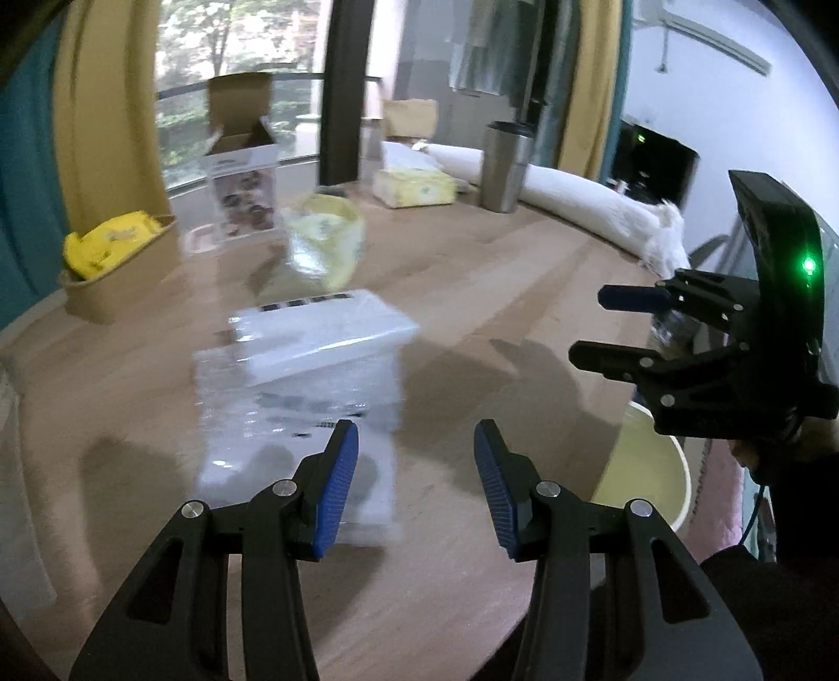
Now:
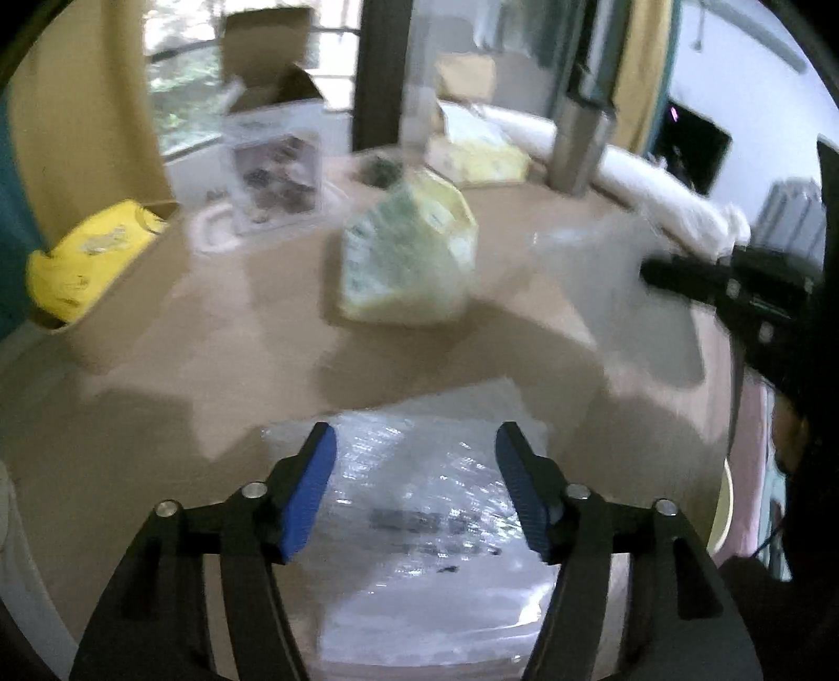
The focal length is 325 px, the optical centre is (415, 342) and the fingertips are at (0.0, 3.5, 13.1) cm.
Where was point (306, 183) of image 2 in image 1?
[266, 205]
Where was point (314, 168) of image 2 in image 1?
[272, 194]
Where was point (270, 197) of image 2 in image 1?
[240, 215]
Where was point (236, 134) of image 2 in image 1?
[216, 168]
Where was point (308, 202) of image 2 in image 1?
[268, 220]
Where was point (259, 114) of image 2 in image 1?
[232, 154]
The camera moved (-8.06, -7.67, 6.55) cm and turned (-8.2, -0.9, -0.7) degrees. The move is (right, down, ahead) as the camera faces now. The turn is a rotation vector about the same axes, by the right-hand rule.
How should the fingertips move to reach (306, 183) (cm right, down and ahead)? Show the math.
In image 1: (266, 205)
Lens distortion: too large to triangulate
Depth by eye ≈ 26.3 cm
Right of the camera ≈ -10.1 cm
Down from the camera ≈ -14.8 cm
Offset = (right, down, depth) - fingertips = (-10.1, -14.8, 26.3) - (0.0, 3.5, 13.1) = (-10.1, -18.3, 13.2) cm
Between the fingers? no
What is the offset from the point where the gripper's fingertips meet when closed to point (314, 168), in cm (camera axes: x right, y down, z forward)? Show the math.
In image 1: (272, 194)
Lens distortion: too large to triangulate
Depth by eye ≈ 25.4 cm
Right of the camera ≈ -9.2 cm
Down from the camera ≈ -15.8 cm
Offset = (right, down, depth) - fingertips = (-9.2, -15.8, 25.4) - (0.0, 3.5, 13.1) = (-9.2, -19.3, 12.3) cm
Between the fingers? no
